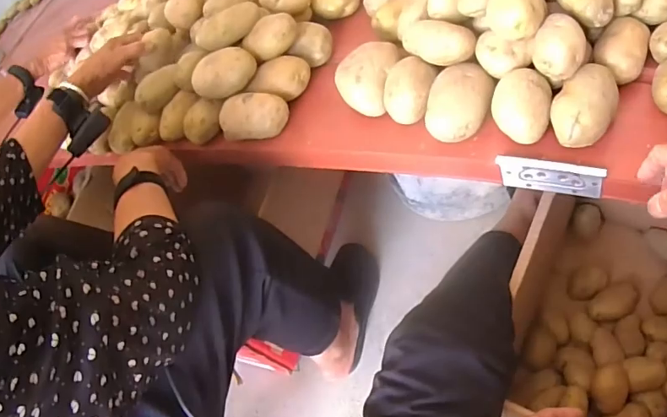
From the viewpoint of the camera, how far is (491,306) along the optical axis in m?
0.52

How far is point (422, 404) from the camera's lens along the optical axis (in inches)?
17.11

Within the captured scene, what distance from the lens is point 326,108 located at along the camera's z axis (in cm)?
59.2

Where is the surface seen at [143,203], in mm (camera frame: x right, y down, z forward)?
(-199, -13, 516)

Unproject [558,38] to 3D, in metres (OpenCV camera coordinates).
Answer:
(0.188, -0.161, 0.420)

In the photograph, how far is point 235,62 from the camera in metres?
0.57

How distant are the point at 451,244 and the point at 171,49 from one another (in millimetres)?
559

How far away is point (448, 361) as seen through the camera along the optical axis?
452 mm

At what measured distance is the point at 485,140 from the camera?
1.630 feet

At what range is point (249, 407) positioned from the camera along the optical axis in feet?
2.88

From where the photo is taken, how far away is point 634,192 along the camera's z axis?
42.6 centimetres

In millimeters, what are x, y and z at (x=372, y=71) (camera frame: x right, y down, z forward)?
(34, -144, 537)

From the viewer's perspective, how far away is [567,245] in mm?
789
